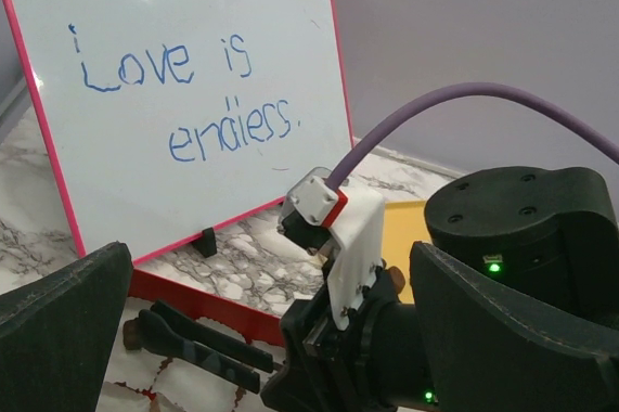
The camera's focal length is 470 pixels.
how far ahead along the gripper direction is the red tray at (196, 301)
Estimated 0.122 metres.
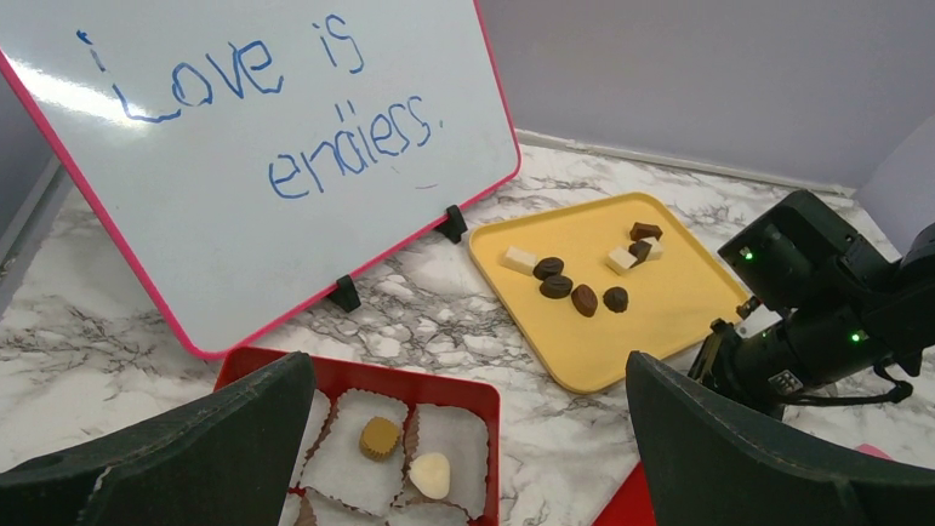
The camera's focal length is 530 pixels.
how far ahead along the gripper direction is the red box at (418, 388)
Estimated 0.128 metres.
